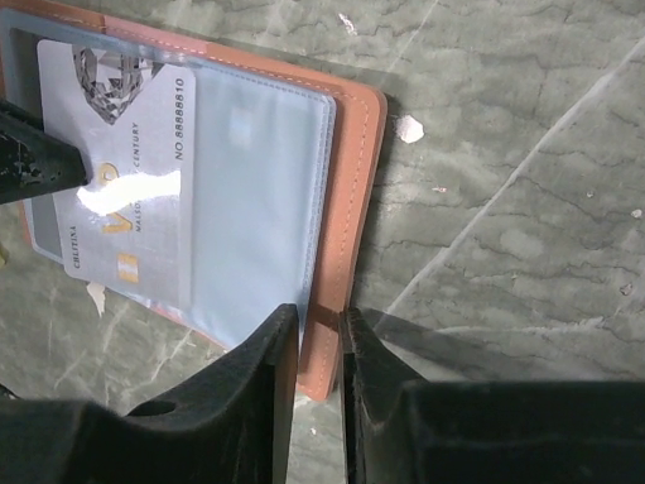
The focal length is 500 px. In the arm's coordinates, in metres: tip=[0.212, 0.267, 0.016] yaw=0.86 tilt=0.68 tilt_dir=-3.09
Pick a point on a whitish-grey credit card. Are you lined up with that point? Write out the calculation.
Whitish-grey credit card: at (121, 108)
Where the gripper would land if lowered straight down: (329, 309)
Gap right in the picture ~ -0.070 m
Gap up in the picture ~ 0.056 m
Picture right, in the arm's axes = (cos(yaw), sin(yaw)) = (cos(0.86), sin(0.86)) = (0.652, 0.758)
Picture up, in the arm's axes = (-sin(yaw), cos(yaw)) = (-0.758, 0.652)
Move = gap right * picture right + gap up * picture up = -0.070 * (0.652, 0.758) + 0.056 * (-0.758, 0.652) = (-0.088, -0.017) m
Target = tip + move = (0.212, 0.267) + (-0.088, -0.017) = (0.124, 0.250) m
Distance to move = sqrt((-0.088)**2 + (-0.017)**2) = 0.090 m
Lined up (within 0.02 m)? 0.090 >= 0.02, so no
